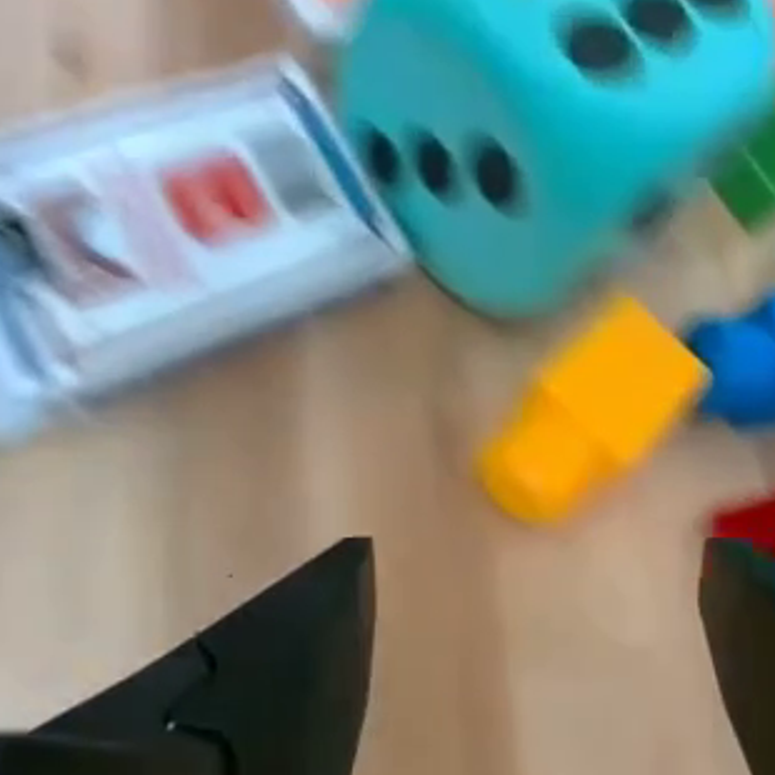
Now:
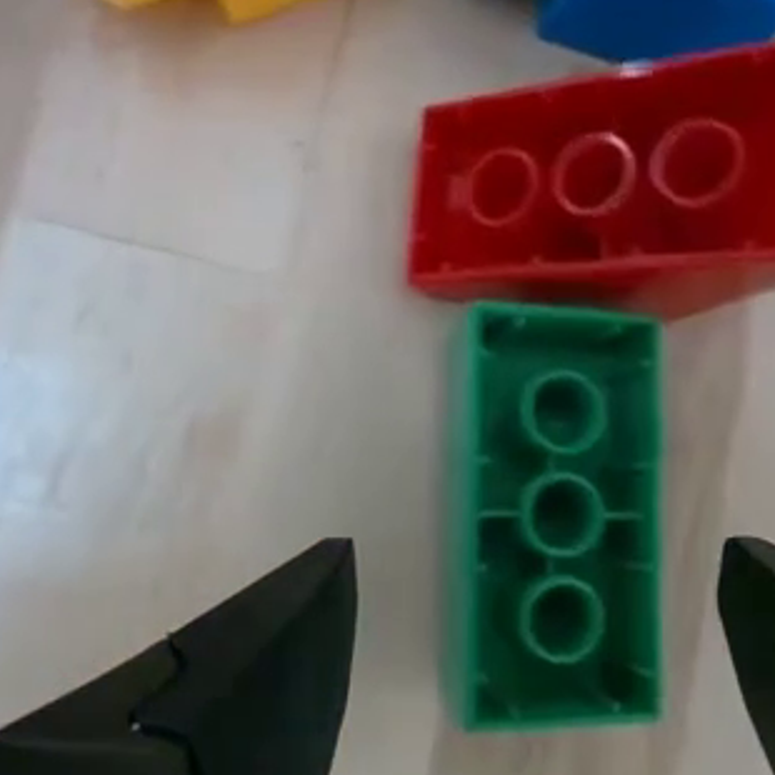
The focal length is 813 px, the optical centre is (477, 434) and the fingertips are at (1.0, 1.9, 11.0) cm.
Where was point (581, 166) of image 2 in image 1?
out of view
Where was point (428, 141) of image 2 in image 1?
[722, 531]
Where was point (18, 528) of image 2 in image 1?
out of view
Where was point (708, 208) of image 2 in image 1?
out of view
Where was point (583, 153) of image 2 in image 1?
out of view
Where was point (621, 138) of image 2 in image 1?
out of view
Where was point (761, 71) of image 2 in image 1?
out of view
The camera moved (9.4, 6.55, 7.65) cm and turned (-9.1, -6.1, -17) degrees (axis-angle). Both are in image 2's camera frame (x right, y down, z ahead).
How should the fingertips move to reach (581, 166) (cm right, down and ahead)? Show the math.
Same point in image 1: out of view, so can't triangulate
Depth: about 12.9 cm
Right of the camera = (x - centre x) * depth / focal length = (581 - 477) * 12.9 / 813 = 1.7 cm
Down from the camera = (y - centre y) * depth / focal length = (166 - 434) * 12.9 / 813 = -4.3 cm
From the fingertips = (right, down, depth) - fingertips = (1.7, -4.3, 12.9) - (1.0, 1.9, 11.0) = (0.7, -6.2, 1.9) cm
Would the fingertips close on that exact spot? no
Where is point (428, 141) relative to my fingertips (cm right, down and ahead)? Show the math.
Same point in image 1: (722, 531)
Lens distortion: small
With the camera's turn undone = (722, 531) rotated by (9.1, 6.1, 17) degrees = (793, 486)
Shift in x = 793 - 428 = 365 px
Pixels from centre = 793 - 477 = 316 px
Depth = (focal length * move right - pixels from centre * move ahead) / shift = (813 * 9.4 - 316 * 7.65) / 365 = (7642.2 - 2417.4) / 365 = 5224.8 / 365 = 14.3 cm
Right of the camera = (x - centre x) * depth / focal length = (428 - 477) * 14.3 / 813 = -0.9 cm
Down from the camera = (y - centre y) * depth / focal length = (141 - 434) * 14.3 / 813 = -5.2 cm
From the fingertips = (right, down, depth) - fingertips = (-0.9, -5.2, 14.3) - (1.0, 1.9, 11.0) = (-1.9, -7.1, 3.3) cm
Would the fingertips close on that exact spot? no
